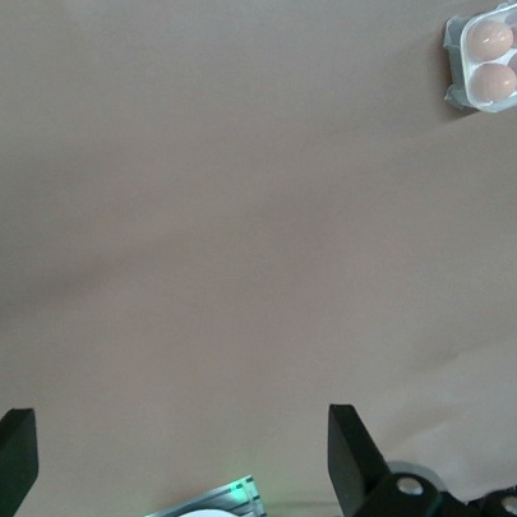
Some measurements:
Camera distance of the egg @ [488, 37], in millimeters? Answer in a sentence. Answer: Along the camera's viewing axis, the egg @ [488, 37] is 501 mm out.
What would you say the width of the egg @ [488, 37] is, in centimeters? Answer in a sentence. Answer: Measured across, the egg @ [488, 37] comes to 4.4 cm.
